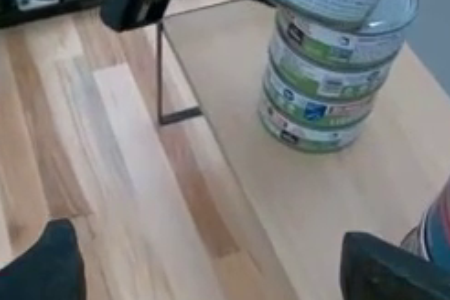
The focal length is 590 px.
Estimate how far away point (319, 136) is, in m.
0.43
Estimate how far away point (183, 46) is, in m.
0.52
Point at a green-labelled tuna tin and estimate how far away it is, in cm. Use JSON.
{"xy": [324, 114], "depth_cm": 41.4}
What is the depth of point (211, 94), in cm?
49.0
